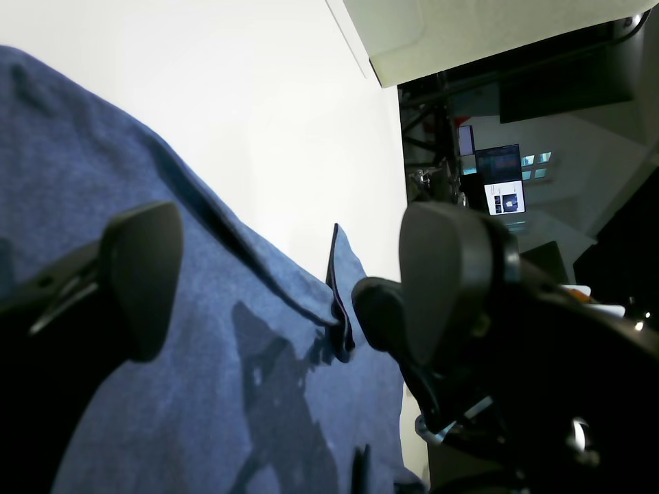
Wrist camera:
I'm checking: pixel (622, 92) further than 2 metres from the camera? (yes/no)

no

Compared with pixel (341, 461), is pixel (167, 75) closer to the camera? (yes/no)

yes

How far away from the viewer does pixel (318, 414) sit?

0.34 metres

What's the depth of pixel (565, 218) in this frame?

4.43 metres

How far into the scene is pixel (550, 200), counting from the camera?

4.37 metres

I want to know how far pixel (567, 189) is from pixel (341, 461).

4.77 metres

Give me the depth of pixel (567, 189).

4.28 metres

